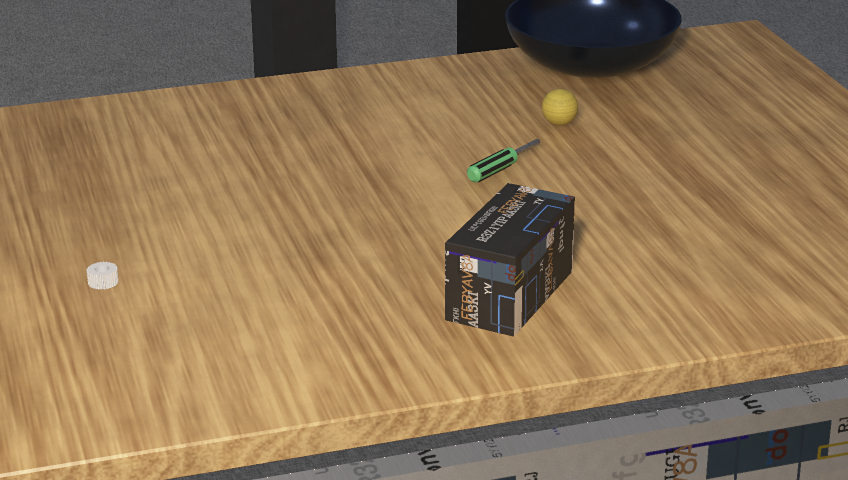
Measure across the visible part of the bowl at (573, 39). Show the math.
True size ≈ 17.5 cm
Endpoints: (513, 39), (674, 39)
Size in pixels = 674 − 513 = 161 px
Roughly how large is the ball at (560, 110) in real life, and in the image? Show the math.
True size ≈ 3.6 cm
Endpoints: (560, 89), (560, 124)
Size in pixels = 124 − 89 = 35 px
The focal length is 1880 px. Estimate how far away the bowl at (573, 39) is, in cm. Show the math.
Depth = focal length × true size / size in pixels = 1880 × 17.5 / 161 = 204.3 cm
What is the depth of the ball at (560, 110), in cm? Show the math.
Depth = focal length × true size / size in pixels = 1880 × 3.6 / 35 = 193.4 cm
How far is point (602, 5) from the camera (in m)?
2.174
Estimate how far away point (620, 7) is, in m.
2.168
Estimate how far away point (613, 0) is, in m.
2.171
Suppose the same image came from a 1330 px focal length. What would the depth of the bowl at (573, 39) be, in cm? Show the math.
Depth = focal length × true size / size in pixels = 1330 × 17.5 / 161 = 144.6 cm
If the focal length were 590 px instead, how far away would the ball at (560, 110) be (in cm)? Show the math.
Depth = focal length × true size / size in pixels = 590 × 3.6 / 35 = 60.7 cm
